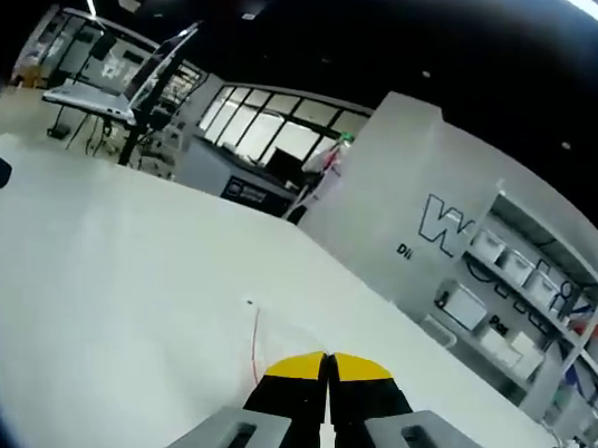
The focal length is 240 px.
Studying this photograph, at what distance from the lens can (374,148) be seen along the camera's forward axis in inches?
103.75

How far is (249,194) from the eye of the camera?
7.714ft

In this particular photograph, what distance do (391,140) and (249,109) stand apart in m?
3.587

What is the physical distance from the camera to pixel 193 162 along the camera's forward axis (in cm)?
247.1

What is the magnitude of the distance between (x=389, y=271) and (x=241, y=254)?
7.373ft

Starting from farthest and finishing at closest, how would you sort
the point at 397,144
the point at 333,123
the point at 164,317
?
the point at 333,123 → the point at 397,144 → the point at 164,317

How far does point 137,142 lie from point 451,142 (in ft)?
9.513

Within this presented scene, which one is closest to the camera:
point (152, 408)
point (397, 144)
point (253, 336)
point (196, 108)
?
point (152, 408)

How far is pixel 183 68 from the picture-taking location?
3661 millimetres

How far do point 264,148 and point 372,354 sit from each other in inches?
174.23

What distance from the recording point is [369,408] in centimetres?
5.4

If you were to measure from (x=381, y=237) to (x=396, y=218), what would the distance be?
27.6 centimetres

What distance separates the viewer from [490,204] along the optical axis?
4.669 ft

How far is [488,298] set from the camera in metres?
1.750

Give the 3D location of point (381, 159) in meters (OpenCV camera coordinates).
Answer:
(0.944, -0.770, 2.580)

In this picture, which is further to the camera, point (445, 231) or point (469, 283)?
point (445, 231)

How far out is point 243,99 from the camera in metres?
5.017

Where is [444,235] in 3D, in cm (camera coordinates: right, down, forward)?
(153.3, 9.9, 215.3)

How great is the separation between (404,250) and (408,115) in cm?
167.6

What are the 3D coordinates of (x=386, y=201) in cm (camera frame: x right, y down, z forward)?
(97.2, -26.8, 250.1)

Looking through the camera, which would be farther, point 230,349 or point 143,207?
point 143,207

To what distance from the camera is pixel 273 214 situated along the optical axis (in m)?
2.689

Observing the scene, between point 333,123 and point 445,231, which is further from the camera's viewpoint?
point 333,123
